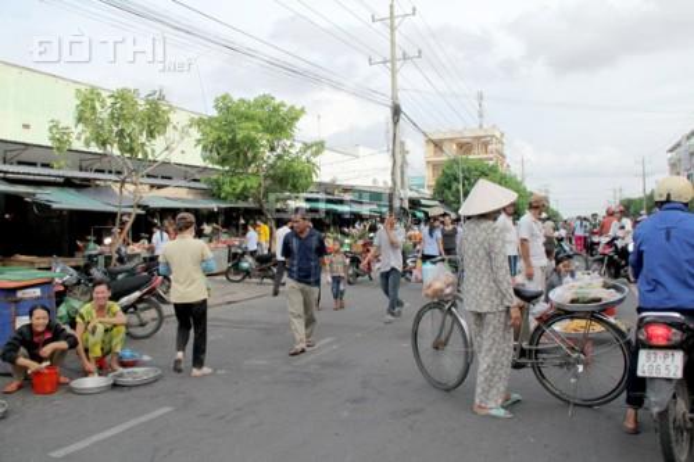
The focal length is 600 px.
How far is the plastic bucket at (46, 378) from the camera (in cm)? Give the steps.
Edges: (46, 366), (46, 394)
Real size ≈ 27.1 cm
Size in the image = 394 - 366 = 28 px
Distance from the camera = focal length × real size / size in the image = 600 × 27.1 / 28 = 580.7 cm
